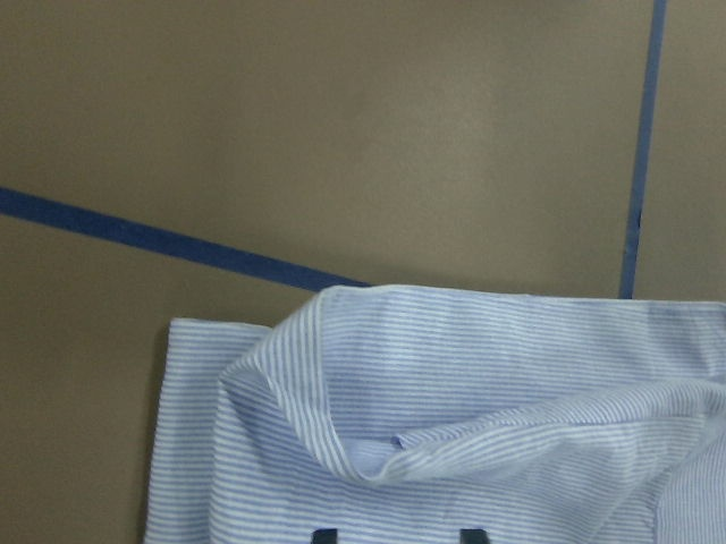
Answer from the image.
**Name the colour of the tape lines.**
The tape lines are blue.

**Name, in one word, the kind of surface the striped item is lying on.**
Table

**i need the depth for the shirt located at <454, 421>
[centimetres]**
23.4

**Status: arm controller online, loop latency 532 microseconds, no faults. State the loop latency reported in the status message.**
The reported loop latency is 532 microseconds.

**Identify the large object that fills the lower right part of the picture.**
It is a piece of striped fabric, possibly a shirt.

